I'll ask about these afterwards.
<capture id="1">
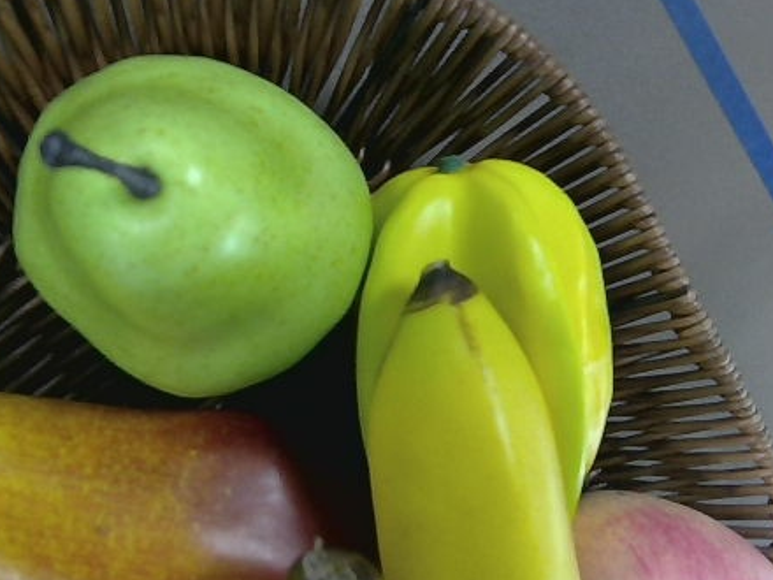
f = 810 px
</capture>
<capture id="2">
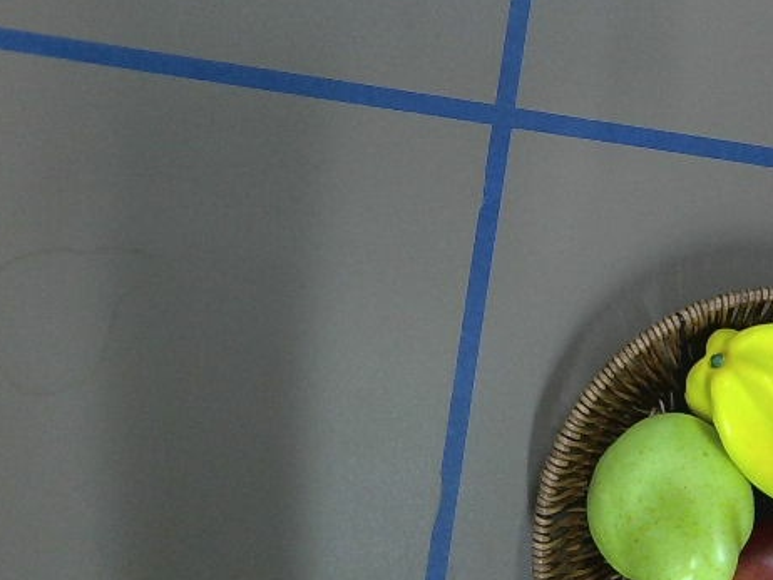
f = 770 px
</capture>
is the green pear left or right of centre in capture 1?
Left.
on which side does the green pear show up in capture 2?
Right.
